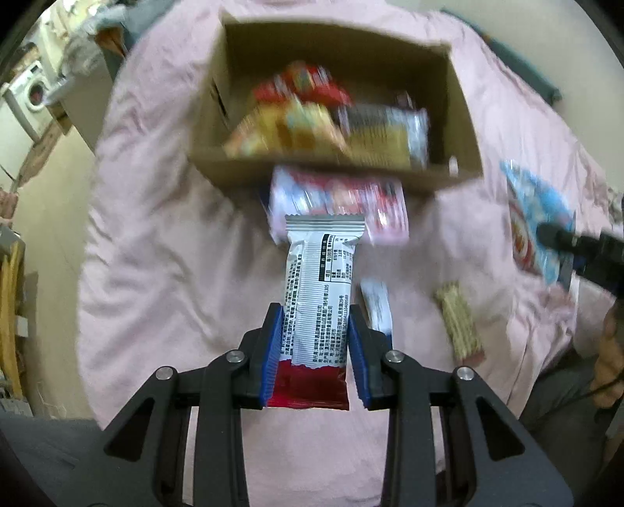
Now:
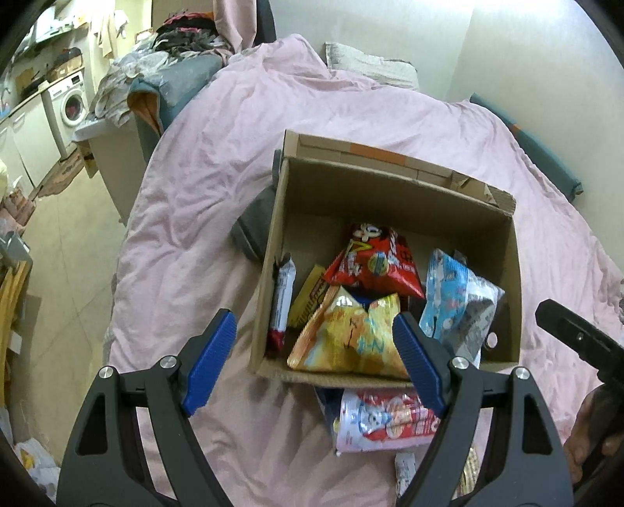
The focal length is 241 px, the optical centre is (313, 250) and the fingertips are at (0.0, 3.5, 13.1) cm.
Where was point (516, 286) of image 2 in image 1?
[464, 114]
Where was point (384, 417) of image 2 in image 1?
[323, 195]
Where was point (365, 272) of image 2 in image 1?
[293, 91]
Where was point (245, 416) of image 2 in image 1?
[195, 238]
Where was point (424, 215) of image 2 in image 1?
[354, 58]
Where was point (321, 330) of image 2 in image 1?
[254, 123]
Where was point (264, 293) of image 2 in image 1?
[202, 103]
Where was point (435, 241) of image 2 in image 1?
[373, 87]
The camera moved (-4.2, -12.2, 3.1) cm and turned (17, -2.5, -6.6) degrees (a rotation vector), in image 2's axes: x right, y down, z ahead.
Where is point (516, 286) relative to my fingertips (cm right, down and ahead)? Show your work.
Same point in image 1: (464, 114)
Lens distortion: too large to triangulate
Depth: about 20.5 cm
Right of the camera: about 23.9 cm
Down from the camera: about 4.2 cm
From the fingertips = (right, down, depth) - fingertips = (23.9, 4.2, 20.5) - (0.0, 3.5, 13.1) = (23.9, 0.7, 7.4) cm
Is that point where the fingertips would close? no
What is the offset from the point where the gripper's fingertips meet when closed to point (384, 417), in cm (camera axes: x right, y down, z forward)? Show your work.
Same point in image 1: (323, 195)
Lens distortion: too large to triangulate
Depth: about 15.6 cm
Right of the camera: about 5.8 cm
Down from the camera: about 13.6 cm
From the fingertips = (right, down, depth) - fingertips = (5.8, 13.6, 15.6) - (0.0, 3.5, 13.1) = (5.8, 10.1, 2.5) cm
Is that point where the fingertips would close? no
